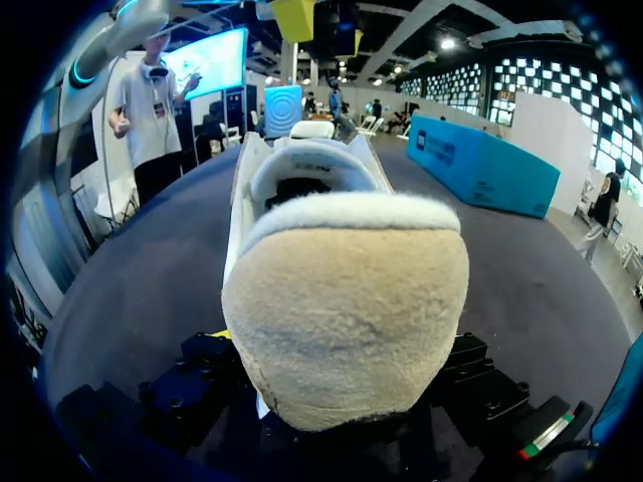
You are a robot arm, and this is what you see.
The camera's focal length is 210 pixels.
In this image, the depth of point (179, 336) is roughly 0.1 meters.
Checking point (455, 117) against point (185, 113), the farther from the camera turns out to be point (455, 117).
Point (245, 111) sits 3.7 meters from the camera.
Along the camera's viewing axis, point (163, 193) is 0.3 meters out.
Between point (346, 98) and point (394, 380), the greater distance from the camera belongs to point (346, 98).
